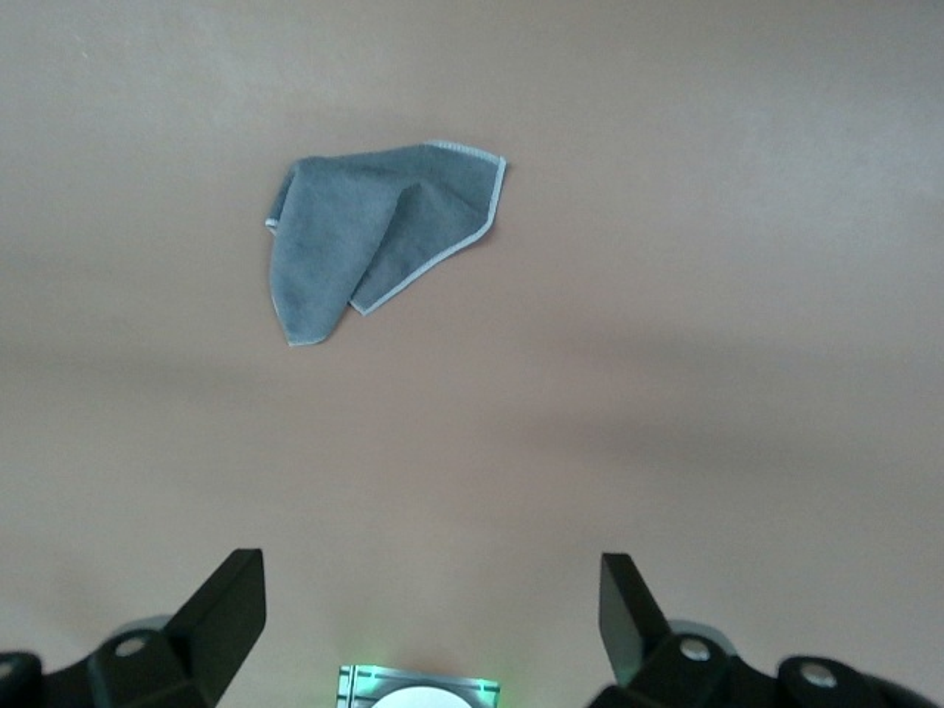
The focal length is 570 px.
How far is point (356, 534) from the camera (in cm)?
62.7
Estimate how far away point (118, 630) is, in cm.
66.7
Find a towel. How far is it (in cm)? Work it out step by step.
Position in the image: (362, 221)
Opposite edges: (272, 255), (489, 227)
Apparent size = √((489 - 272)² + (255 - 227)²) = 219 px
Real size ≈ 20.4 cm
Distance = focal length · real size / apparent size = 570 · 20.4 / 219 = 53.1 cm
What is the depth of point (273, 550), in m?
0.63
